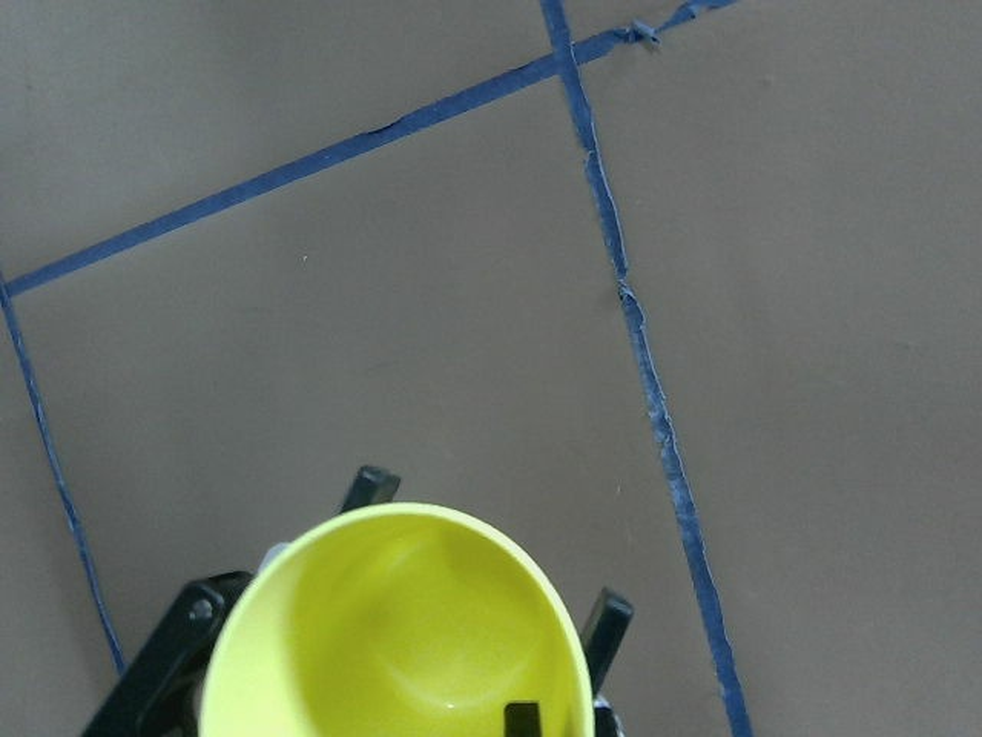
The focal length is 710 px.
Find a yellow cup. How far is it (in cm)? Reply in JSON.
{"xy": [404, 621], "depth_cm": 20.0}
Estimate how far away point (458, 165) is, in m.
0.354
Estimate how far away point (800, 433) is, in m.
0.321
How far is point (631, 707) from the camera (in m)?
0.367
